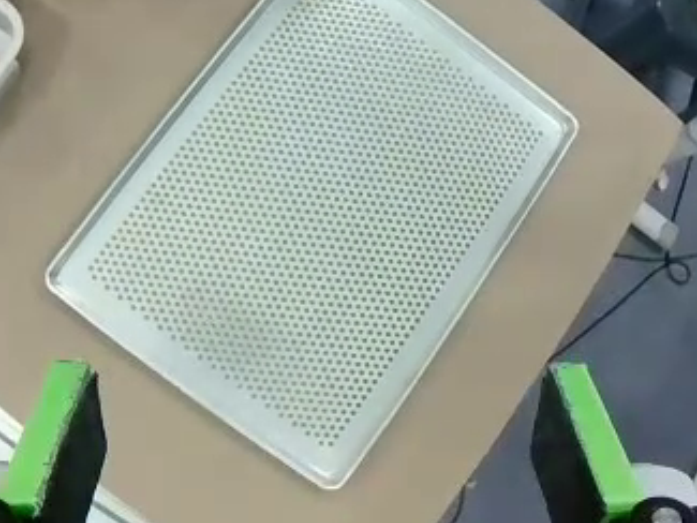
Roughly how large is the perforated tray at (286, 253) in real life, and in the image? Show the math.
Physical size ≈ 40.8 cm
Opposite edges: (185, 390), (457, 27)
Apparent size = sqrt((457 - 185)^2 + (390 - 27)^2) = 454 px
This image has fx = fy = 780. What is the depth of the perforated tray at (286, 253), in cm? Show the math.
Distance from the camera = focal length * physical size / apparent size = 780 * 40.8 / 454 = 70.1 cm
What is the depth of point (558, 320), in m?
0.68
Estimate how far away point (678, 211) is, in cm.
168.3
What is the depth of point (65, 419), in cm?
11.8
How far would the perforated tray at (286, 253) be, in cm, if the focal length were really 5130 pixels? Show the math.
Distance from the camera = focal length * physical size / apparent size = 5130 * 40.8 / 454 = 461.0 cm
